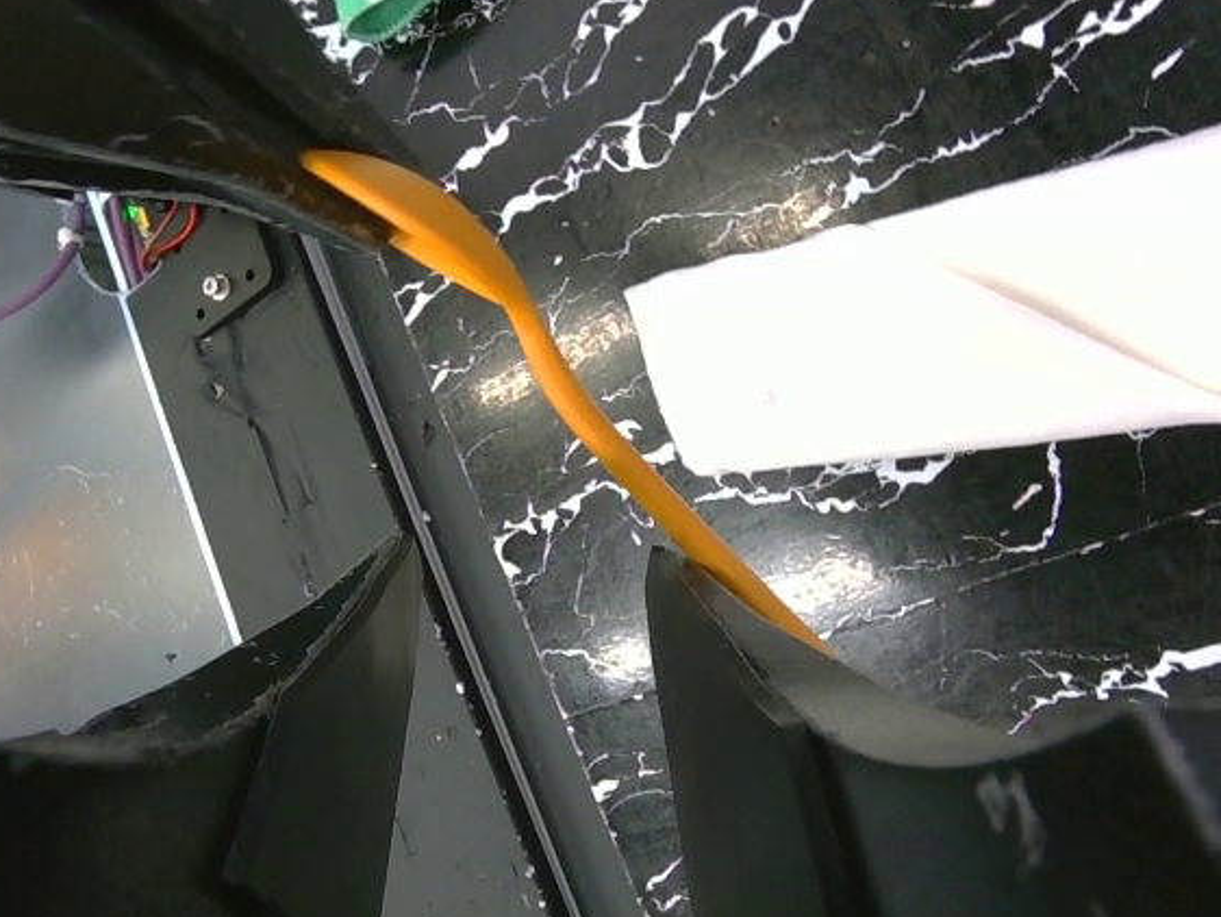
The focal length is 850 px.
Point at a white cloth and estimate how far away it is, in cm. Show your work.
Position in the image: (1043, 309)
Endpoints: (923, 212), (984, 446)
Apparent size = √((984 − 923)² + (446 − 212)²) = 242 px
True size ≈ 7.6 cm
Distance from the camera = focal length × true size / apparent size = 850 × 7.6 / 242 = 26.7 cm
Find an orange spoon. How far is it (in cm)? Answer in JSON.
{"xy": [435, 229], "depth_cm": 13.4}
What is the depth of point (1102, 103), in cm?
26.9
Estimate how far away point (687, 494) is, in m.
0.337
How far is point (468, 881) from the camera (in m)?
0.388
